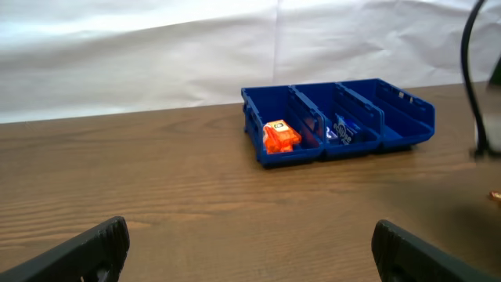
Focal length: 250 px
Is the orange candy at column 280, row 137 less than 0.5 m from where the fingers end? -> Yes.
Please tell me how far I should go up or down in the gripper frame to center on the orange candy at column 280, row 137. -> 0.103 m down.
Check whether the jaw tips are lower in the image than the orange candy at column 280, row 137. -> Yes.
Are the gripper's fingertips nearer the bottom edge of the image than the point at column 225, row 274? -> No.
